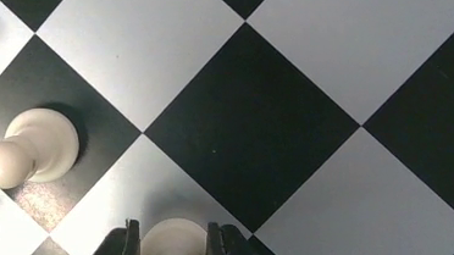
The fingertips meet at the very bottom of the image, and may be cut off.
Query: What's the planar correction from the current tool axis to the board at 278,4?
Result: 21 millimetres right and 44 millimetres up
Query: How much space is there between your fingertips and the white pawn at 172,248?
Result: around 3 millimetres
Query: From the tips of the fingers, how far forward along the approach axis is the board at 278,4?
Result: around 22 millimetres
